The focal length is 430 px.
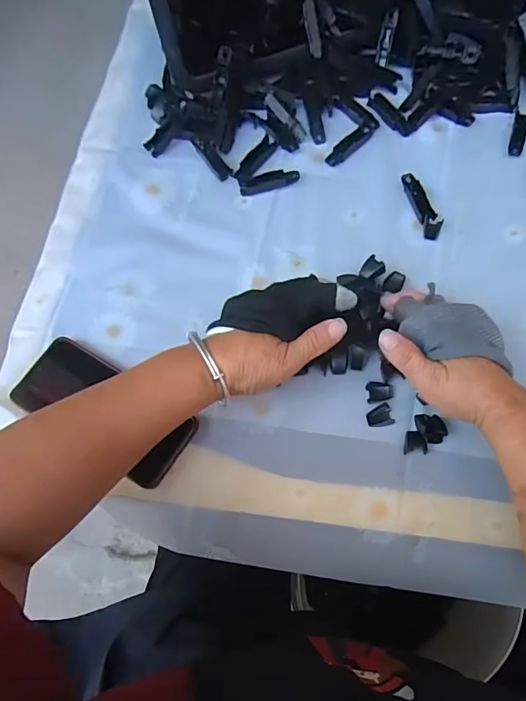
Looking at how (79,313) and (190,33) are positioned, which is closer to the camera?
(79,313)

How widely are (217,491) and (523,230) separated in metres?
0.405

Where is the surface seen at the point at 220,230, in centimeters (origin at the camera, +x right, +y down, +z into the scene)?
(-4.0, -11.1, 50.1)

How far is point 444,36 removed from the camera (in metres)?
0.563

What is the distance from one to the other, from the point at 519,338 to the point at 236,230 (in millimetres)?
306

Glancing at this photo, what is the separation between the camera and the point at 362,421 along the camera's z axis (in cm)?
38.0

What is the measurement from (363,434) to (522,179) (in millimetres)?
331

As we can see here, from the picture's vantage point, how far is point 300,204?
1.667ft

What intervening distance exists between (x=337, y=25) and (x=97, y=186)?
0.310 m

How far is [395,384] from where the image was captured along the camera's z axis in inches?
15.45

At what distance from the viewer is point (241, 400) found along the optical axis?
405 millimetres

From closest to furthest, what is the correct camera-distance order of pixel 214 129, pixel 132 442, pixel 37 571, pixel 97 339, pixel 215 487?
pixel 132 442 < pixel 215 487 < pixel 97 339 < pixel 214 129 < pixel 37 571

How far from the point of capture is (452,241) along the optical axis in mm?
460

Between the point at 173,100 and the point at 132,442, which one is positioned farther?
the point at 173,100

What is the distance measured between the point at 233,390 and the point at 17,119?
1.247m

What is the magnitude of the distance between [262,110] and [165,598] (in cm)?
53.5

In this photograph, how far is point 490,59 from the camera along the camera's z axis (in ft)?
1.752

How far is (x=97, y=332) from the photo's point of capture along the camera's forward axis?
0.465m

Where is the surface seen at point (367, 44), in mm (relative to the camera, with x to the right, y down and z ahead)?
(127, -332, 585)

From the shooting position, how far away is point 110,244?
0.492m

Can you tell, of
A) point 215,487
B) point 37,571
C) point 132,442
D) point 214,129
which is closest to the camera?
point 132,442

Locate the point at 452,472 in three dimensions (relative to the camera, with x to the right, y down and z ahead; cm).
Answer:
(16.7, 11.1, 35.0)

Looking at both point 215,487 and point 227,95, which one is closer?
point 215,487
